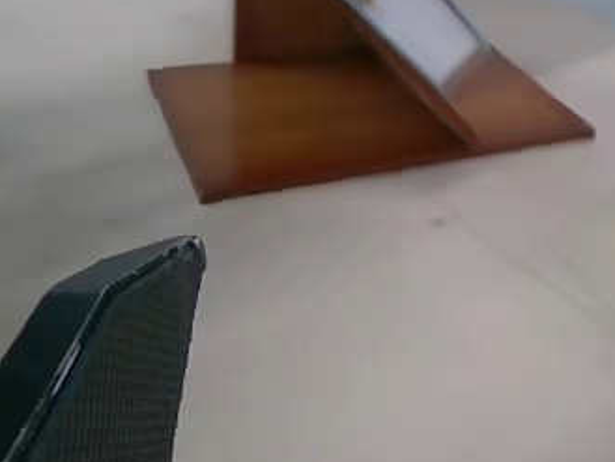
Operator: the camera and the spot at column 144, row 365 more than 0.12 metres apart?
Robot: no
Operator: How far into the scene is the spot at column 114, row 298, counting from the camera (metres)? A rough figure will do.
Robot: 0.08 metres
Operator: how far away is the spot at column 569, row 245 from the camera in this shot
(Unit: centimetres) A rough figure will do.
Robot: 42 centimetres
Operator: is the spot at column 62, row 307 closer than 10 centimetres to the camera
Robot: yes
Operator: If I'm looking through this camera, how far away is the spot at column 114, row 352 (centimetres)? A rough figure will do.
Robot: 8 centimetres
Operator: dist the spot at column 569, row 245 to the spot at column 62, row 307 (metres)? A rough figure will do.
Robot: 0.39 metres
